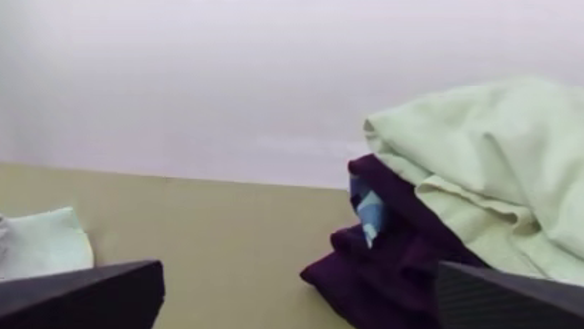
[request] what is distance of point (176, 313) to the camera
[reply] 353 millimeters
[request] Figure out whether point (374, 2) or point (537, 231) is nearer the camera.
[reply] point (537, 231)
[request] How far does the camera sit from point (481, 47)?
[reply] 590 millimeters
[request] When you look at this picture and think about how far things are from the camera, which would you say is nearer, point (36, 7) or point (430, 77)?
[reply] point (430, 77)
[request] I need to know: is point (47, 89) over 600 millimeters from the camera? (Y/N)
[reply] Y
